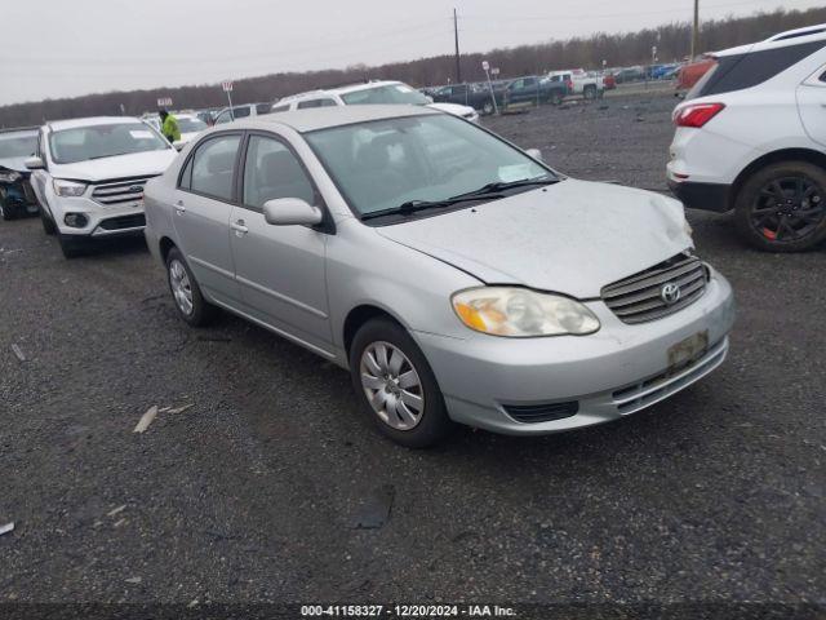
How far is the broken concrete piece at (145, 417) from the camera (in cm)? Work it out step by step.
Edges: (157, 405), (135, 433)
Physical size ≈ 21.7 cm
Size in pixels = √((157 − 135)² + (433 − 405)²) = 36 px
Focal length ≈ 670 px
Distance from the camera = focal length × physical size ÷ size in pixels = 670 × 21.7 ÷ 36 = 403.9 cm
